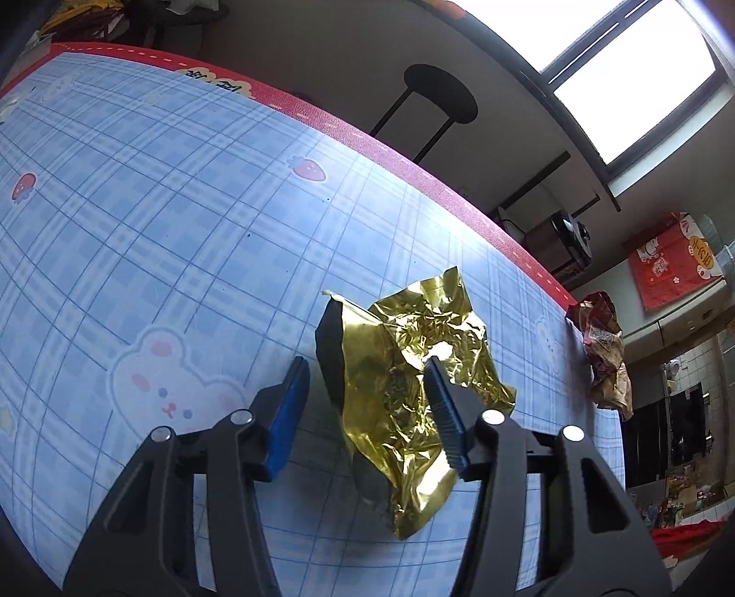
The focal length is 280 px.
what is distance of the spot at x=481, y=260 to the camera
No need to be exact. 25 cm
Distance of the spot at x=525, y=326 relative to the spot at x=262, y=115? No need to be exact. 31 cm
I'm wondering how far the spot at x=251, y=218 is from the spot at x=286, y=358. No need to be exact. 8 cm
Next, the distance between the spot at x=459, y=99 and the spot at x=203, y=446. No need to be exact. 90 cm
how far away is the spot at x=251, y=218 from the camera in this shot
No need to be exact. 15 cm
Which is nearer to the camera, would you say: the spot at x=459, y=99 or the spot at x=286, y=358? The spot at x=286, y=358
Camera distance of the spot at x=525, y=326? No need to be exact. 25 cm
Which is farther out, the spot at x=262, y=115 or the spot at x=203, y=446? The spot at x=262, y=115
